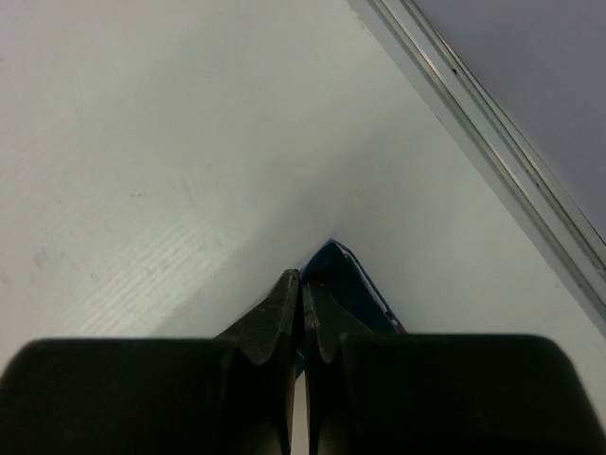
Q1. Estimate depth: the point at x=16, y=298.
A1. The camera is 205 millimetres from the point at x=16, y=298.

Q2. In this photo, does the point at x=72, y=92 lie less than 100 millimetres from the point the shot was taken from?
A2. No

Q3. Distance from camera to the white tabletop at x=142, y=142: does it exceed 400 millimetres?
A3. No

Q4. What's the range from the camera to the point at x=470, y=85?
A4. Its depth is about 262 millimetres.

